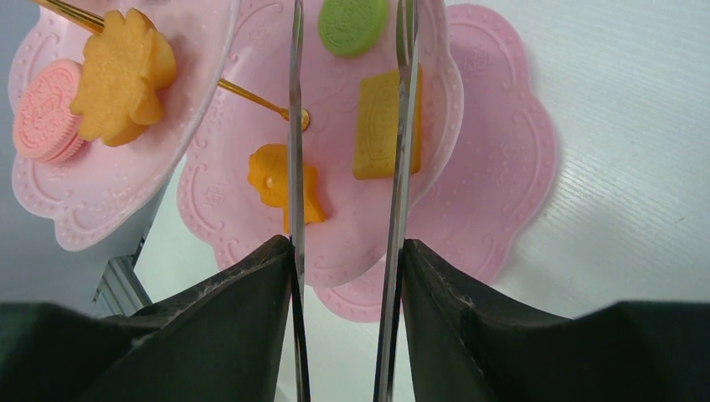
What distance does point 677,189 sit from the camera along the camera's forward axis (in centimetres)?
20.1

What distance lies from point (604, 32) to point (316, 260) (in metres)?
0.226

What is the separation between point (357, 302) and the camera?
29.5 centimetres

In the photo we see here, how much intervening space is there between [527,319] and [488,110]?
21.4cm

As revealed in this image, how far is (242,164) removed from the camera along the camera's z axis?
0.777 feet

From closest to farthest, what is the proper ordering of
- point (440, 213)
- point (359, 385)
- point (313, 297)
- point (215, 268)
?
point (440, 213) → point (359, 385) → point (313, 297) → point (215, 268)

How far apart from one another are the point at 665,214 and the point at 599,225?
3.2 cm

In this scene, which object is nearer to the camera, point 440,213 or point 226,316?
point 226,316

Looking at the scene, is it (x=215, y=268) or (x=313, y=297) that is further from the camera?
(x=215, y=268)

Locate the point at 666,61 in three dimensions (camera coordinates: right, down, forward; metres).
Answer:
(0.182, -0.080, 0.207)

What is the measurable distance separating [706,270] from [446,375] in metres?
0.204

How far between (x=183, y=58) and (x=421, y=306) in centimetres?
10.2

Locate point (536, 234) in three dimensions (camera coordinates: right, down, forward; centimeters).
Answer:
(12.3, 2.3, 23.9)

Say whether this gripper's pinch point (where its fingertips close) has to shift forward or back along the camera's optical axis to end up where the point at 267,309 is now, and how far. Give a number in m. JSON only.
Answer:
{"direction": "back", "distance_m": 0.045}

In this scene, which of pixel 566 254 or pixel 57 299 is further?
pixel 57 299

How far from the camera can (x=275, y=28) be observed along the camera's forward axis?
23.8 cm

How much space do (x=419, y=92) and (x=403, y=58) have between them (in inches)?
0.91

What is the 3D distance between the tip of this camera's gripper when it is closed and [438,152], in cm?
5.6

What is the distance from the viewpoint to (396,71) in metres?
0.174

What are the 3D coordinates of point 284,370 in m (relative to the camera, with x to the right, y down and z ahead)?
(-0.066, 0.167, 0.351)

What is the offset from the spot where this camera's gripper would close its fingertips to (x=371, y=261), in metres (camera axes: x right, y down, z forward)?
(0.011, 0.010, 0.016)

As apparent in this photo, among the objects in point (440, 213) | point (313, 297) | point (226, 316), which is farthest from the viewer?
point (313, 297)

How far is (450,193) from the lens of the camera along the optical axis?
26.6 centimetres

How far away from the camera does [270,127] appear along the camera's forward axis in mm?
228

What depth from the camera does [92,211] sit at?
12.9 cm

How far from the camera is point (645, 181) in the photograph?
20.9 cm

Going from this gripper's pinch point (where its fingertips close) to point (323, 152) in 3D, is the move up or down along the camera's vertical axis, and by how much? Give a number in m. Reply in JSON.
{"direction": "up", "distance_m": 0.045}
